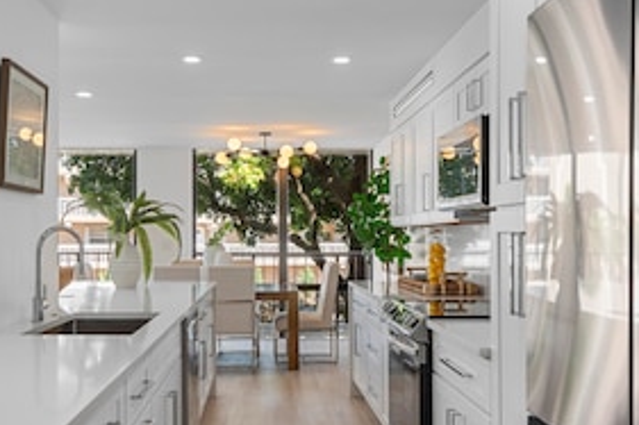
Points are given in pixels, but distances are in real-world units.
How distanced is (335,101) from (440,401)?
374 cm

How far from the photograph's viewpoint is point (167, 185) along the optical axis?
30.6ft

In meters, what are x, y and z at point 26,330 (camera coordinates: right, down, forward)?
(-1.17, 0.47, 2.96)

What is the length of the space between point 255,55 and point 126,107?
2.18 meters

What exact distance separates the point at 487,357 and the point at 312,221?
24.1 ft

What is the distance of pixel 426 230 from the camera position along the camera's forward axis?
532cm

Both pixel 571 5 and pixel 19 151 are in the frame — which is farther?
pixel 19 151

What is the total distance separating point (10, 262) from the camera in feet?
10.4

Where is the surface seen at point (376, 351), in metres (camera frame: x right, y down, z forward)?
(0.34, 0.86, 4.75)

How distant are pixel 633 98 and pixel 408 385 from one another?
7.96 feet

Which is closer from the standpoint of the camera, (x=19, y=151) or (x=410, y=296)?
(x=19, y=151)

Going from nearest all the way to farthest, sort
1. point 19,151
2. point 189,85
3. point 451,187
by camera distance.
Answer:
point 19,151 → point 451,187 → point 189,85

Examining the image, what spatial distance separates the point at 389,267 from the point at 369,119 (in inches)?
70.5

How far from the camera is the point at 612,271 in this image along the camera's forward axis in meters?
1.29

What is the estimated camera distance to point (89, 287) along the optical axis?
16.6 feet

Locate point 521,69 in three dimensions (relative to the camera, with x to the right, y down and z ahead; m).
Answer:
(0.59, -0.42, 2.33)

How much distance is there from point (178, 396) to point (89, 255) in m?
6.81

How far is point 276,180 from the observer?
982 cm

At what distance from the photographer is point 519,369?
2.22 m

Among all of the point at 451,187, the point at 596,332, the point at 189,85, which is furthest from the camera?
the point at 189,85

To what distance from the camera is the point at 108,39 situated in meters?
4.30

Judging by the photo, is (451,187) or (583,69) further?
(451,187)

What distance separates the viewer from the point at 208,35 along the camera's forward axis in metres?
4.27
